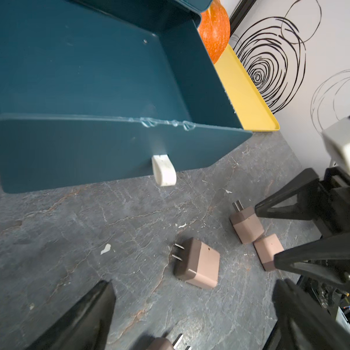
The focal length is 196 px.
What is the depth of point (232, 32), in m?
0.77
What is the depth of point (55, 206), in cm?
18.8
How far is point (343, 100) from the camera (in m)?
0.58
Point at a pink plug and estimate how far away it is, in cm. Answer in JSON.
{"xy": [197, 263], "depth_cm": 21.8}
